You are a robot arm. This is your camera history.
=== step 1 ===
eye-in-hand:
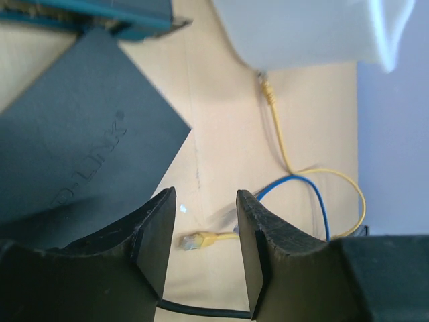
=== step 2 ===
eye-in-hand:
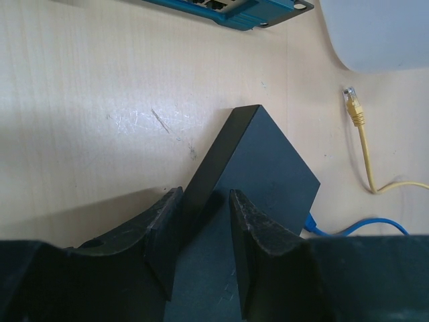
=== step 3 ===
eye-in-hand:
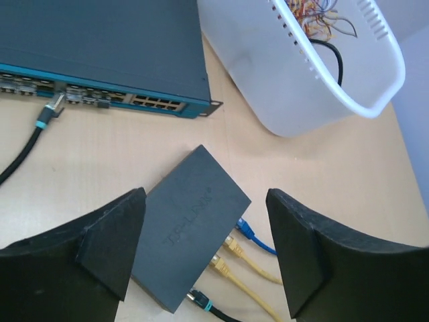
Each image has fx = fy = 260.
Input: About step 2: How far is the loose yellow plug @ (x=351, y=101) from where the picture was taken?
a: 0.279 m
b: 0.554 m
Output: a
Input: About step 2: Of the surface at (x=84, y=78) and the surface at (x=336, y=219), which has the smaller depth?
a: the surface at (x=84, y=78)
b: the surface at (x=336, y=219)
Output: a
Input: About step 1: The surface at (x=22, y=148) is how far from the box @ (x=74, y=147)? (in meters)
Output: 0.024 m
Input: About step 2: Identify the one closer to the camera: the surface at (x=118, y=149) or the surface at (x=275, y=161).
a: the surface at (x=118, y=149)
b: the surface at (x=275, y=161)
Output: a
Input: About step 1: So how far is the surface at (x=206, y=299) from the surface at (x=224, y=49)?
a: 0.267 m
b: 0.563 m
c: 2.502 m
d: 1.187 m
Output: a
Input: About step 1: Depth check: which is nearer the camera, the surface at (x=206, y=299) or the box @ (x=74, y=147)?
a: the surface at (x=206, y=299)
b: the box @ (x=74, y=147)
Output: b
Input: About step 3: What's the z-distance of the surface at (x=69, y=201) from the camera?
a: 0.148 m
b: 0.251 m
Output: b
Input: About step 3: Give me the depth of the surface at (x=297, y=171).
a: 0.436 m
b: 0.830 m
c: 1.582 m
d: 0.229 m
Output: a
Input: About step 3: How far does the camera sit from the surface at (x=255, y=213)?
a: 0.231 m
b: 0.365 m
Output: b
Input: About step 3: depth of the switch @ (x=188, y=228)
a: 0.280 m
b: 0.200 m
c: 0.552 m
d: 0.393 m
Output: a
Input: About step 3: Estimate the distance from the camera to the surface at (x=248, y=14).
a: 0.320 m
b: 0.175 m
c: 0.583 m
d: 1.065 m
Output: a
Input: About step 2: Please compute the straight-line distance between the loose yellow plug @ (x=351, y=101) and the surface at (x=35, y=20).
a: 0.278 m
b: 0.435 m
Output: a
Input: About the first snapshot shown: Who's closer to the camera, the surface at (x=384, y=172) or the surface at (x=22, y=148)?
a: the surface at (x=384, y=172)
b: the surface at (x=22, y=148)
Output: b
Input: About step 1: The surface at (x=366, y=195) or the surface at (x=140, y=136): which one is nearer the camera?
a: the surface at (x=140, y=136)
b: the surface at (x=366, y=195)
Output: a
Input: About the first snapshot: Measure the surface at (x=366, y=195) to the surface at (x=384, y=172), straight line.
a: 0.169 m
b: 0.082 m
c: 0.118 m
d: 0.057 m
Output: b
